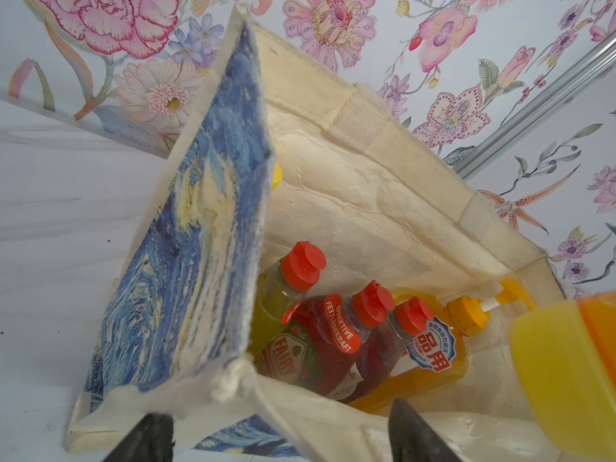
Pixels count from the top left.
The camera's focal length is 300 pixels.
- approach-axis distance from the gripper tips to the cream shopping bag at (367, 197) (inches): 6.7
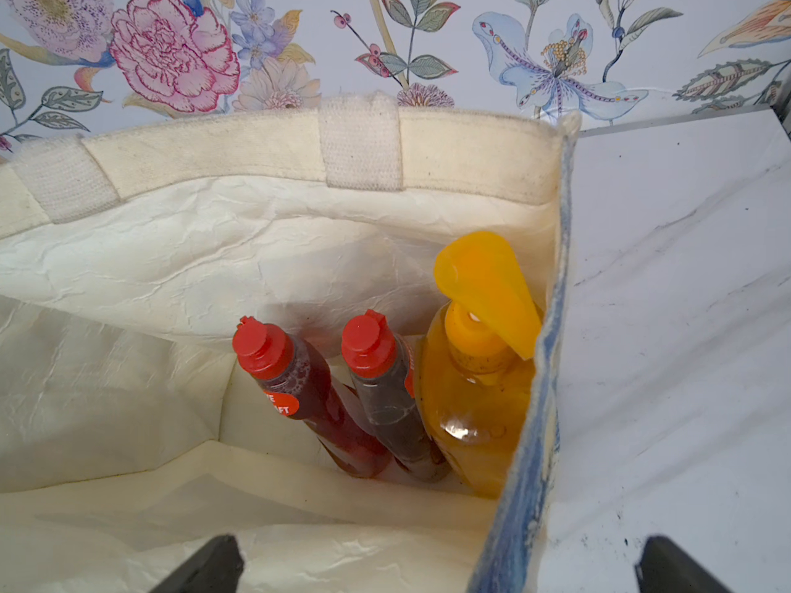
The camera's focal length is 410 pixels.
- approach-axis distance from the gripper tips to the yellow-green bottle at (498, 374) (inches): 4.4
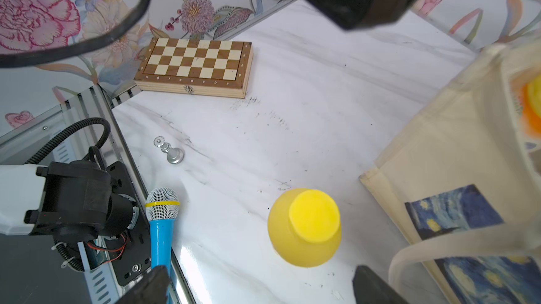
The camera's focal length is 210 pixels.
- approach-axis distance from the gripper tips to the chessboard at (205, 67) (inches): 16.3
